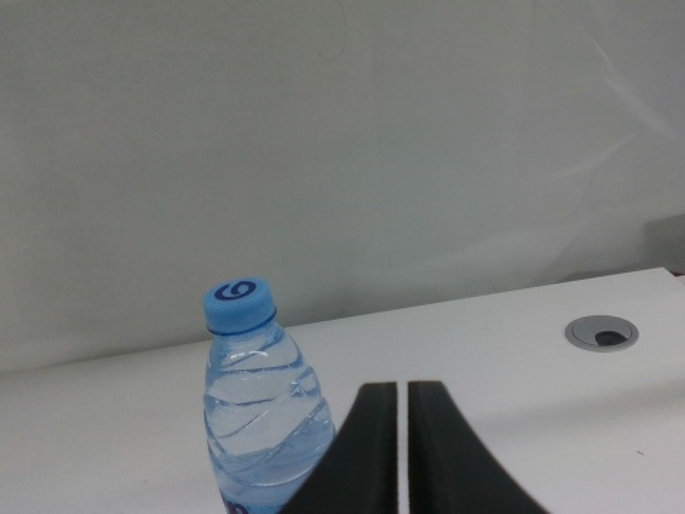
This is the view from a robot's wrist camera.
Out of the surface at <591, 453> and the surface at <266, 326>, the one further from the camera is the surface at <591, 453>.
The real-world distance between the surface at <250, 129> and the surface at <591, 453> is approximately 37 cm.
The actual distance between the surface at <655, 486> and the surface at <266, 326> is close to 24 cm.
